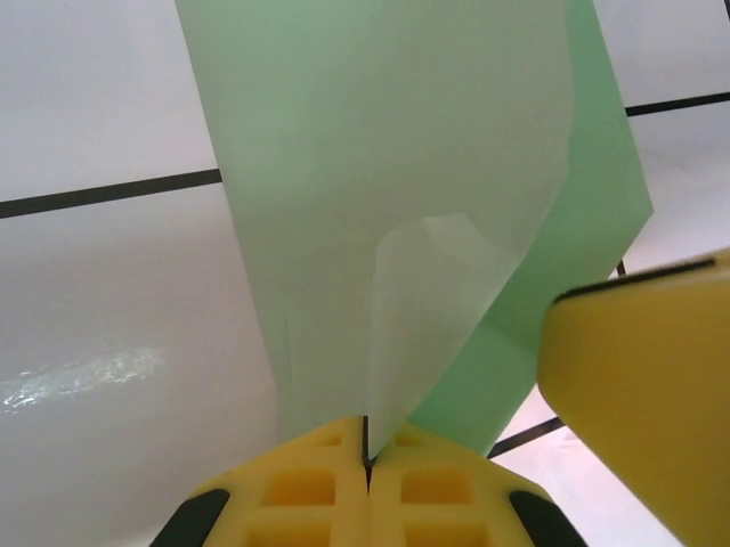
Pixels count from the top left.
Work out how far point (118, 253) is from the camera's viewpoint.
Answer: 11 centimetres
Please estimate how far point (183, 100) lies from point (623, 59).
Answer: 17 centimetres
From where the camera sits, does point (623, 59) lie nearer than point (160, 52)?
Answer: No
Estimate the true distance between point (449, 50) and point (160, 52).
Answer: 9 centimetres
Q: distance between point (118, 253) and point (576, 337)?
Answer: 11 centimetres
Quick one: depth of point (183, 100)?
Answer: 12 centimetres
